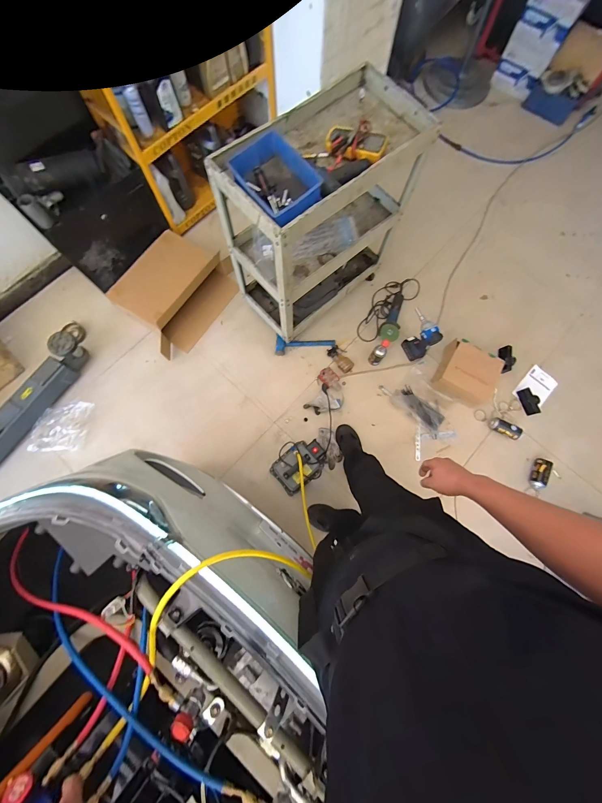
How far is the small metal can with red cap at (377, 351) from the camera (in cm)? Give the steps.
Edge pixels: (388, 340), (371, 365)
Physical size across the view ≈ 14.3 cm
Size in pixels = sqrt((388 - 371)^2 + (365 - 340)^2) = 30 px
Focal length ≈ 300 px
Distance = focal length * physical size / size in pixels = 300 * 14.3 / 30 = 143.0 cm
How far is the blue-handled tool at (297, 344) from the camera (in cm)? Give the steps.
Edge pixels: (275, 341), (337, 347)
Physical size across the view ≈ 31.1 cm
Size in pixels = sqrt((337 - 275)^2 + (347 - 341)^2) = 62 px
Distance = focal length * physical size / size in pixels = 300 * 31.1 / 62 = 150.5 cm
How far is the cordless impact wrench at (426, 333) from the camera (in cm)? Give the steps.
Edge pixels: (436, 324), (408, 359)
Physical size across the view ≈ 21.4 cm
Size in pixels = sqrt((436 - 408)^2 + (359 - 324)^2) = 45 px
Distance = focal length * physical size / size in pixels = 300 * 21.4 / 45 = 142.7 cm
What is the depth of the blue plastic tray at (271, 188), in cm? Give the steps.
Edge pixels: (245, 147), (308, 209)
Physical size across the view ≈ 25.3 cm
Size in pixels = sqrt((308 - 245)^2 + (209 - 147)^2) = 88 px
Distance = focal length * physical size / size in pixels = 300 * 25.3 / 88 = 86.2 cm
